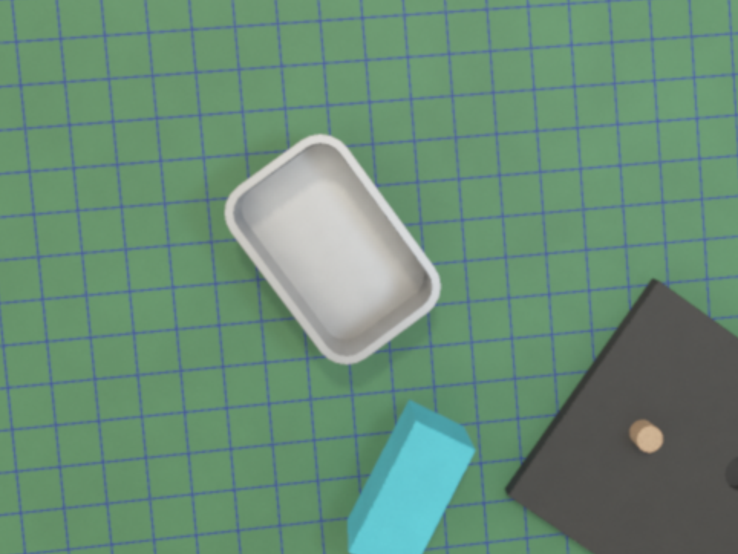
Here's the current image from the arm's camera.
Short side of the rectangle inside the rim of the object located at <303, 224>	5.5 cm
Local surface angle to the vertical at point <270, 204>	90 deg
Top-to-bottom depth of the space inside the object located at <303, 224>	3.7 cm
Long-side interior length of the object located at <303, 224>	8.6 cm
